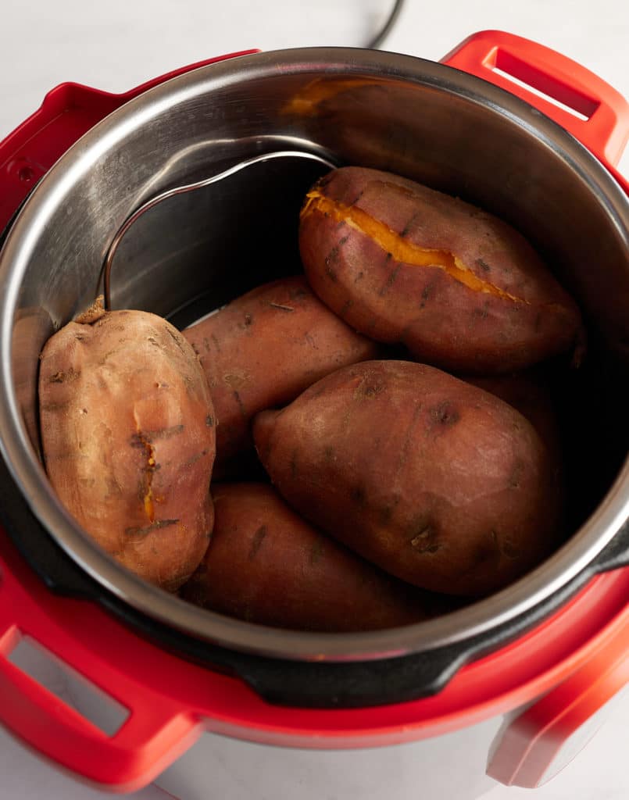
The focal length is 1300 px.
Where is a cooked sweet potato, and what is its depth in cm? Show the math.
Position in the image: (415, 473)
Edge pixels: (266, 411), (554, 533)
Size in pixels = sqrt((554 - 266)**2 + (533 - 411)**2) = 313 px
Physical size ~ 12.0 cm
Distance from the camera = focal length * physical size / size in pixels = 1300 * 12.0 / 313 = 49.8 cm
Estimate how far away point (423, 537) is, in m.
0.492
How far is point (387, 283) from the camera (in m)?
0.547
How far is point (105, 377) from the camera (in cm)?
49.6
